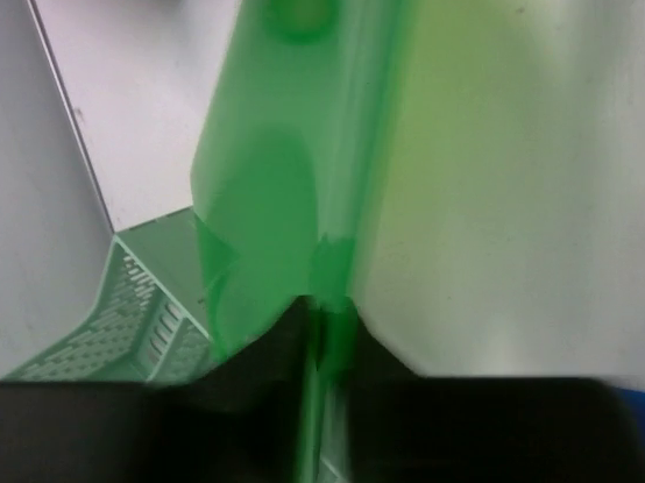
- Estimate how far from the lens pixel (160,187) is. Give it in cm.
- 43.9 centimeters
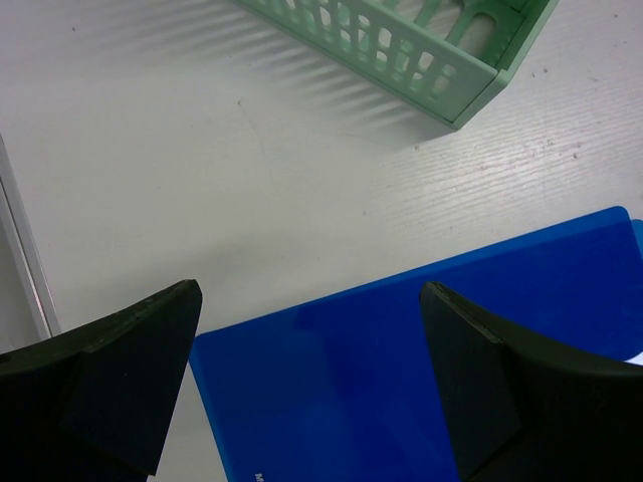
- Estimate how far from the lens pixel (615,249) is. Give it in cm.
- 25.0 centimeters
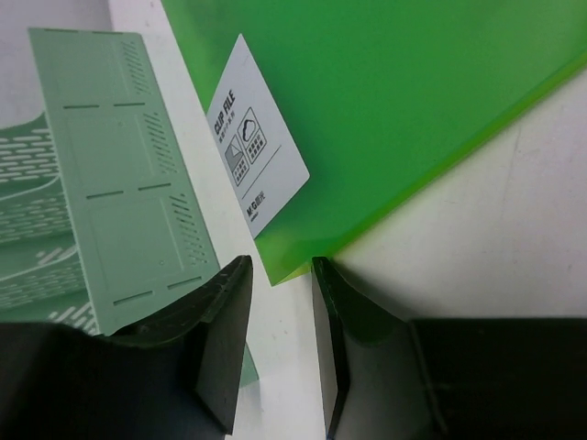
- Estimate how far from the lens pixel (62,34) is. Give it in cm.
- 29.8 centimeters
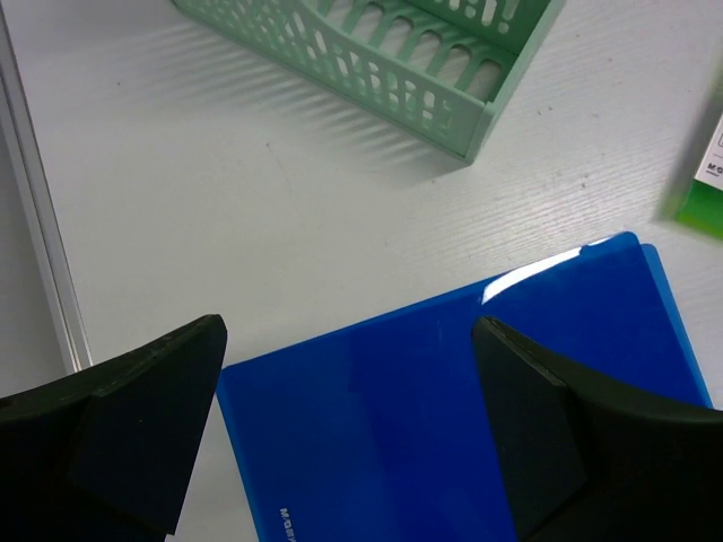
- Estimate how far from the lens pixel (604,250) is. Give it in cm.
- 29.3 centimeters
